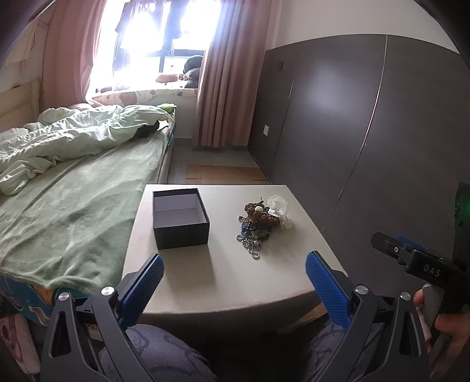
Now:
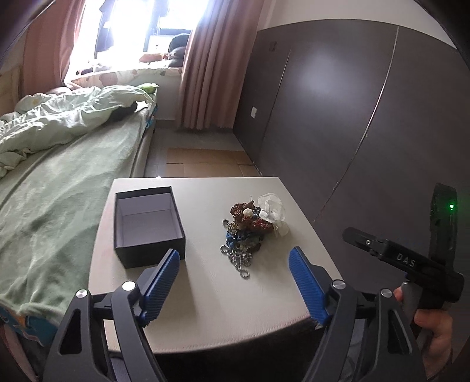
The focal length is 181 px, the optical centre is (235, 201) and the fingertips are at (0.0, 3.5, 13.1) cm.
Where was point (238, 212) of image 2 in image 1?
[250, 208]
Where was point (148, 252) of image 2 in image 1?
[178, 235]
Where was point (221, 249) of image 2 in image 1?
[236, 238]
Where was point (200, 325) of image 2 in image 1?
[218, 292]
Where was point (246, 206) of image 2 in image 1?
[257, 204]
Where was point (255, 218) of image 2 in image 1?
[264, 214]
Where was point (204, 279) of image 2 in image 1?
[222, 258]
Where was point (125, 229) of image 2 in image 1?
[159, 221]
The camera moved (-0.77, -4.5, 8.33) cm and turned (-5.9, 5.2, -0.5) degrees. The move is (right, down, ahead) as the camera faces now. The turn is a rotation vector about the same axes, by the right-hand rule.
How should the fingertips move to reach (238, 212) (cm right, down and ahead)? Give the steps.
In image 1: (250, 208)
Lens distortion: small
Corrected for the turn = (250, 208) rotated by (5.9, -5.2, 0.5) degrees = (234, 189)
Shift in y = 189 - 212 = -23 px
Pixels from centre = 189 - 201 = -12 px
Depth = (focal length * move down - pixels from centre * move ahead) / shift = (181 * (-4.5) - (-12) * 8.33) / (-23) = (-814.5 - (-99.96)) / (-23) = -714.54 / (-23) = 31.1 cm
Right of the camera = (x - centre x) * depth / focal length = (238 - 235) * 31.1 / 181 = 0.5 cm
Down from the camera = (y - centre y) * depth / focal length = (212 - 201) * 31.1 / 181 = 1.9 cm
Offset = (right, down, depth) - fingertips = (0.5, 1.9, 31.1) - (0.0, 3.5, 13.1) = (0.5, -1.6, 18.0) cm
Between the fingers? no
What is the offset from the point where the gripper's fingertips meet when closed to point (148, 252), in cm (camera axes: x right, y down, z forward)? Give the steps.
In image 1: (178, 235)
Lens distortion: too large to triangulate
Depth by eye ≈ 22.4 cm
Right of the camera ≈ -12.0 cm
Down from the camera ≈ 7.1 cm
Offset = (right, down, depth) - fingertips = (-12.0, 7.1, 22.4) - (0.0, 3.5, 13.1) = (-12.0, 3.6, 9.3) cm
Between the fingers? no
